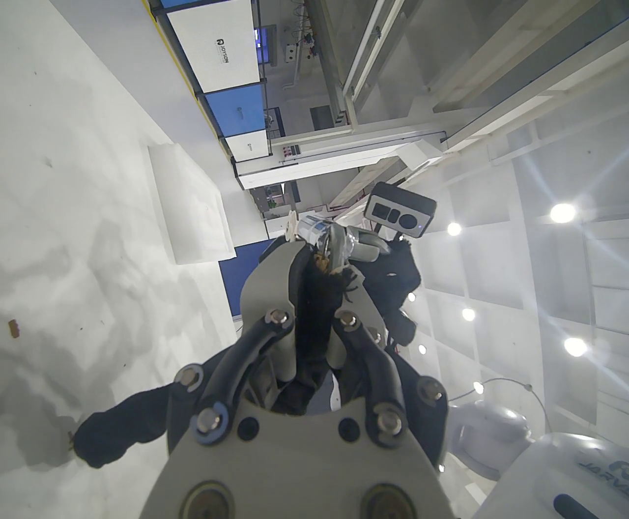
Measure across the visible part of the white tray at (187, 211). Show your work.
True size ≈ 20.6 cm
Edges: (176, 143), (206, 261)
Size in pixels = √((206 - 176)² + (261 - 143)²) = 122 px
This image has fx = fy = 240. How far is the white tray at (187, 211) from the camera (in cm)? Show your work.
Depth = focal length · true size / size in pixels = 240 · 20.6 / 122 = 40.5 cm
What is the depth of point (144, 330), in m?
0.26
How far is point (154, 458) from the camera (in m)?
0.21
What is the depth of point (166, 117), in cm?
227.1
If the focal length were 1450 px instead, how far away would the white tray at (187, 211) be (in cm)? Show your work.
Depth = focal length · true size / size in pixels = 1450 · 20.6 / 122 = 244.8 cm
